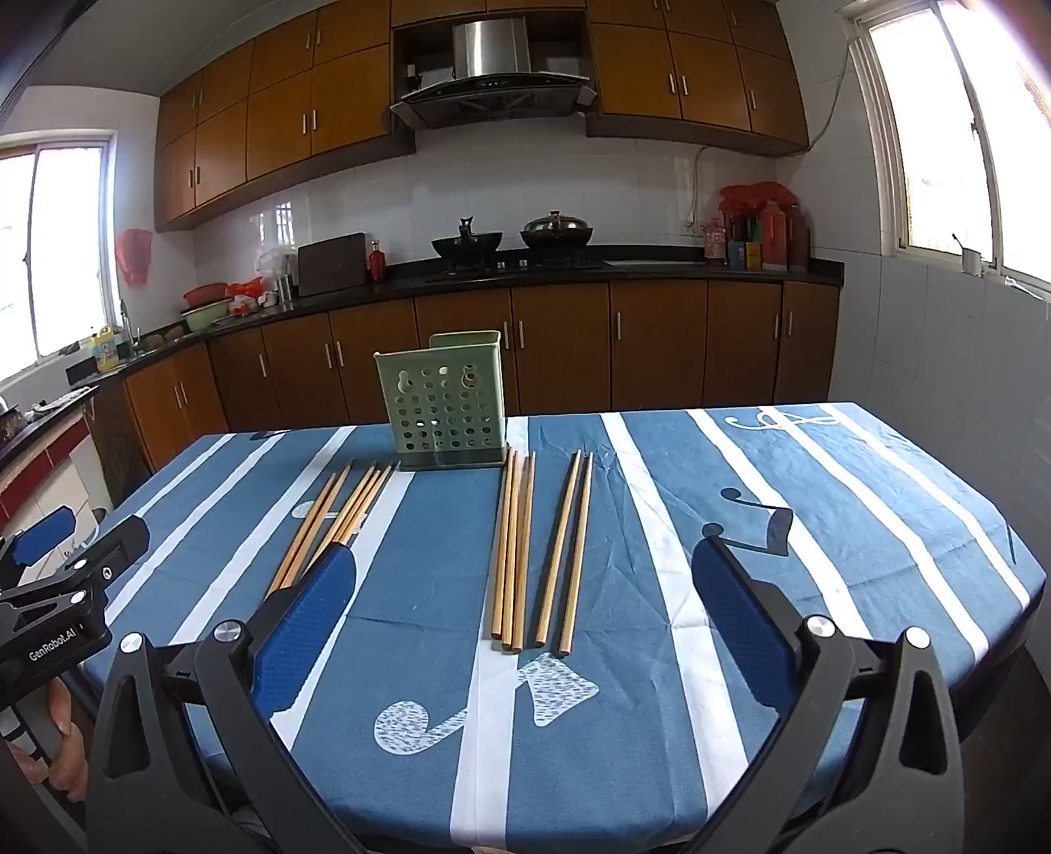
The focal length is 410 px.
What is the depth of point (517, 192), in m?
1.826
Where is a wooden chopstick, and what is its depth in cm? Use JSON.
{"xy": [571, 485], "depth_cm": 40.9}
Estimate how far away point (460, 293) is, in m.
1.493
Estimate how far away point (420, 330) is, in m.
1.552
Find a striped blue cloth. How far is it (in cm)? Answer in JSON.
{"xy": [432, 736], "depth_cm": 17.9}
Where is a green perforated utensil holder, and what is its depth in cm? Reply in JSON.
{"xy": [443, 395], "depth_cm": 42.8}
